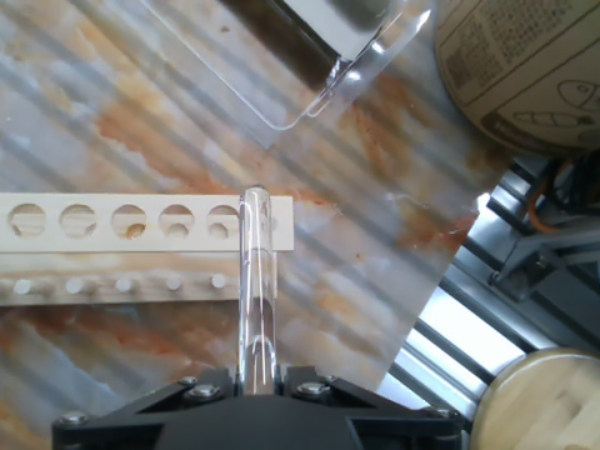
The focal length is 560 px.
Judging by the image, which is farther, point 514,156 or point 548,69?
point 514,156

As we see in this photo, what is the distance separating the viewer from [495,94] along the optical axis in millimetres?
433

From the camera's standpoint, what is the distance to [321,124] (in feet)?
1.51

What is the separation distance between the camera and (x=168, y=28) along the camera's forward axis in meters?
0.44

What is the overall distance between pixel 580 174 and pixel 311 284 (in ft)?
0.82

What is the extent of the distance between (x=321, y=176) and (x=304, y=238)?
2.04 inches

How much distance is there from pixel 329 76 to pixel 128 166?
7.03 inches

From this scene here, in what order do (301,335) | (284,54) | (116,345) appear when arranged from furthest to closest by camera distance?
(284,54)
(301,335)
(116,345)

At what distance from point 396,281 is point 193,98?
0.714 feet

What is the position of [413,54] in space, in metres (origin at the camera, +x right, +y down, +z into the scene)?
(0.096, -0.145, 0.486)

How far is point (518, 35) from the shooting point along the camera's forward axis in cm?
37.9

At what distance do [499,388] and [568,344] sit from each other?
7.8cm

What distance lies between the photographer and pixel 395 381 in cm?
44.5

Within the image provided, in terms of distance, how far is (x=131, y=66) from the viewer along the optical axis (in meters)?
0.43

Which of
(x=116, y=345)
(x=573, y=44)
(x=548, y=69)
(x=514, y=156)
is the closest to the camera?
(x=573, y=44)

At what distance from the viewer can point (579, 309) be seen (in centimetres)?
48.6

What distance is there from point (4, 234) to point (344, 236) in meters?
0.24

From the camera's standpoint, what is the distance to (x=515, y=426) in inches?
17.52

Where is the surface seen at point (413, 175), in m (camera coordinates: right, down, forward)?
(0.093, -0.041, 0.471)

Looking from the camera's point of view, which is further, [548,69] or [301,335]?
[301,335]

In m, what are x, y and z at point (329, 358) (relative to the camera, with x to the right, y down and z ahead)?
(0.022, 0.102, 0.436)

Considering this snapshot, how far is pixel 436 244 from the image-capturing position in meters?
0.47
